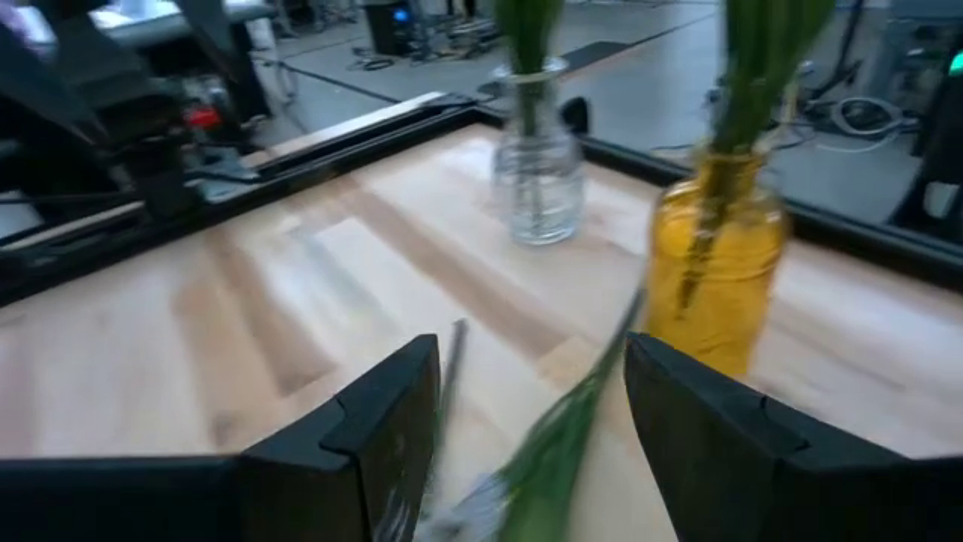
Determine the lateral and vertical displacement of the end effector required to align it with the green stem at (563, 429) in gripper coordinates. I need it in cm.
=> It's 3 centimetres to the right and 11 centimetres down in the gripper's frame.
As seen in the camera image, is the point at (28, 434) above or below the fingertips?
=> The point at (28, 434) appears below the fingertips in the camera image.
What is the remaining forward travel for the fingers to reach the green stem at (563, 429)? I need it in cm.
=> Looks like 12 centimetres.
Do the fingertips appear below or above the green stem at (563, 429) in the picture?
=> The fingertips appear above the green stem at (563, 429) in the picture.
